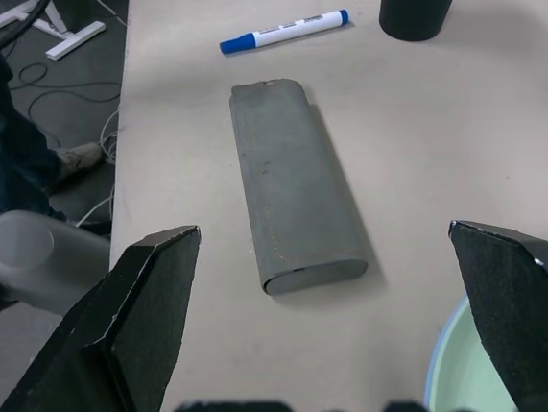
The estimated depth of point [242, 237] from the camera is 23.4 centimeters.
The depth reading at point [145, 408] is 7.0 centimeters.
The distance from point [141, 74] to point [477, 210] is 28.3 centimeters.
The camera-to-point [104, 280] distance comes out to 7.2 centimeters.
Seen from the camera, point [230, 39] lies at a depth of 32.9 centimeters.
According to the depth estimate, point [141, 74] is 32.5 centimeters from the camera.
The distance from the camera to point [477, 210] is 23.5 centimeters.
